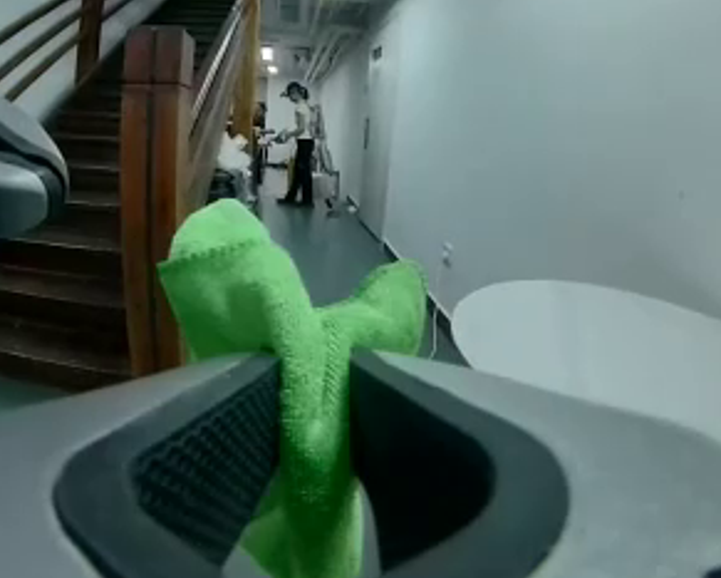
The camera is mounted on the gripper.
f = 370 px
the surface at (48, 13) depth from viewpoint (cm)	160.6
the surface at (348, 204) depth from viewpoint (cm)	457.1
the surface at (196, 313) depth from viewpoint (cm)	12.5
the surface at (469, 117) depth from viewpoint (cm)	171.6
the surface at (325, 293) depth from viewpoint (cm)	241.4
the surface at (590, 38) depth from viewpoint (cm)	88.9
